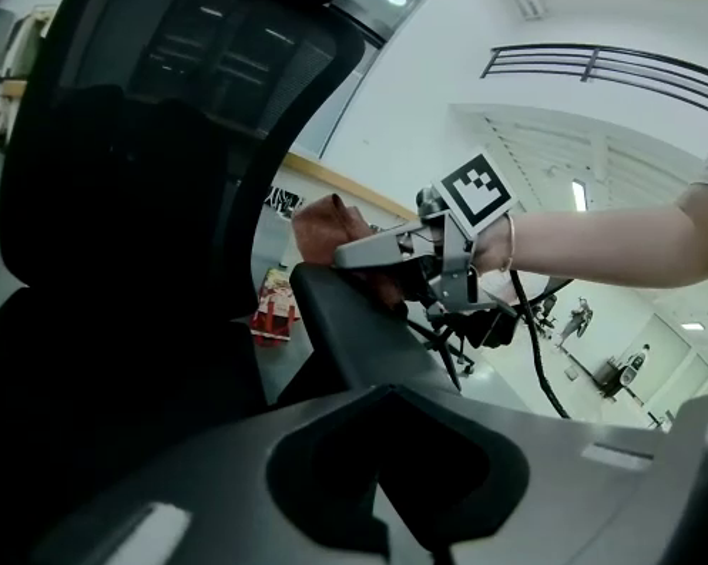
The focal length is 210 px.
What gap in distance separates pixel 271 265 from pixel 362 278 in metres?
1.322

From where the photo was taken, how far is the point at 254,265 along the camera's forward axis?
134.2cm

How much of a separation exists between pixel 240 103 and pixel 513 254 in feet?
1.278

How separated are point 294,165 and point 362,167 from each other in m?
2.603

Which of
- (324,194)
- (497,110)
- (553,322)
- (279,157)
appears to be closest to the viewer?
(279,157)

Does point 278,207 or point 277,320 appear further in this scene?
point 278,207

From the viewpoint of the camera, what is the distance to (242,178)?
0.904ft

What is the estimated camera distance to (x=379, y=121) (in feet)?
7.574

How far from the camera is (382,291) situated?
0.241 meters

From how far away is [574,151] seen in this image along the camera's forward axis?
1.618m

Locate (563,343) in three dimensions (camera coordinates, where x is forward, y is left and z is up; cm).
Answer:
(380.2, -518.8, -160.4)

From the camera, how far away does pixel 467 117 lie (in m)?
2.479

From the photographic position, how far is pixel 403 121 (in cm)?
235.8

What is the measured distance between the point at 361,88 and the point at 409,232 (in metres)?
2.902

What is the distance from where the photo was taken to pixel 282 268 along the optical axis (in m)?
1.475

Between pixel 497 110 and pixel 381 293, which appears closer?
pixel 381 293

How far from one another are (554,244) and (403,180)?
10.077 feet

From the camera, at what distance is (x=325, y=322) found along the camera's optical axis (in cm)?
15.9

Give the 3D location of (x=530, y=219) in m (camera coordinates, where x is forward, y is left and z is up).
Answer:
(0.171, -0.178, 0.066)

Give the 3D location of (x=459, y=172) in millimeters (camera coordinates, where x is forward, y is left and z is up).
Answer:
(163, -90, 98)

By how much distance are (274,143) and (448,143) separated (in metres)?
3.382

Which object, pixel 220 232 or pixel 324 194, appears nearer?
pixel 220 232

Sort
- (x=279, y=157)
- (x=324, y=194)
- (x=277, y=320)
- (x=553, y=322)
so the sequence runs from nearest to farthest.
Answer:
(x=279, y=157) < (x=324, y=194) < (x=277, y=320) < (x=553, y=322)
